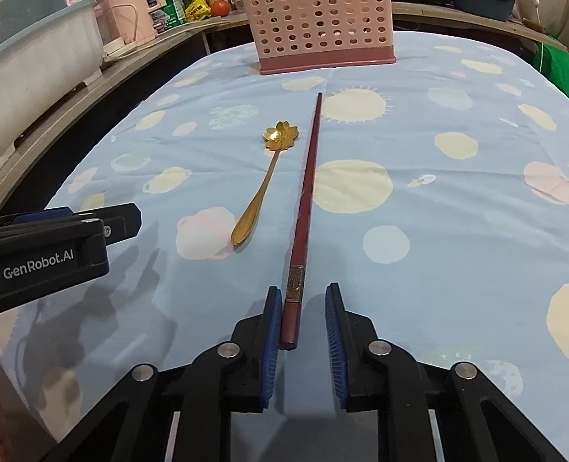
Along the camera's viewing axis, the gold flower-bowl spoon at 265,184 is 19.0cm out.
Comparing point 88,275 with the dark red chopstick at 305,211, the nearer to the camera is point 88,275.
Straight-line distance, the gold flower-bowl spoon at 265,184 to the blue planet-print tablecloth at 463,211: 12.8cm.
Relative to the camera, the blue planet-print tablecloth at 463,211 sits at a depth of 14.0cm.
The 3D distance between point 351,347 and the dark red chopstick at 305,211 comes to 9.6cm.
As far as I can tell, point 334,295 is 10.8cm from the camera.
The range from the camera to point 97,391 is 11.5cm.
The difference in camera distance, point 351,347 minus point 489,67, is -19.0cm.
